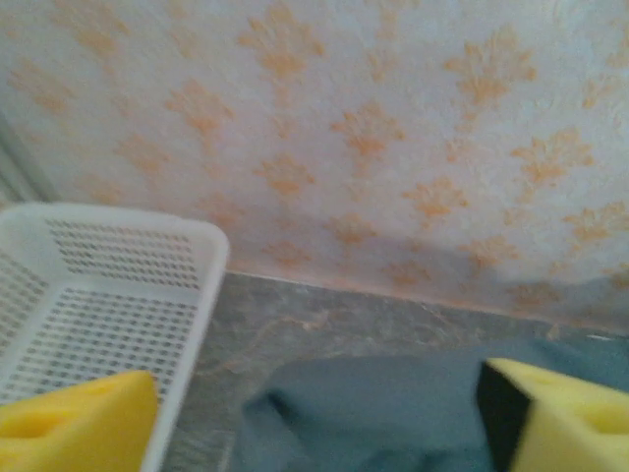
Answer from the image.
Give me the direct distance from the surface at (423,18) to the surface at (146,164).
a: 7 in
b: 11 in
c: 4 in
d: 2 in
b: 11 in
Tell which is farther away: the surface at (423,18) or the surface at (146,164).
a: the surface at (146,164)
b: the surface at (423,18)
a: the surface at (146,164)
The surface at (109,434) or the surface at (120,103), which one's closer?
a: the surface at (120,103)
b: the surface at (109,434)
b: the surface at (109,434)
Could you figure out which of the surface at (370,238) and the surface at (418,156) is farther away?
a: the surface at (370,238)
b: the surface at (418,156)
a: the surface at (370,238)
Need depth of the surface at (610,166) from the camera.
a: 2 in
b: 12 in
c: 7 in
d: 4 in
b: 12 in
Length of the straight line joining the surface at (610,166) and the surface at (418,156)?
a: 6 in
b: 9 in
a: 6 in
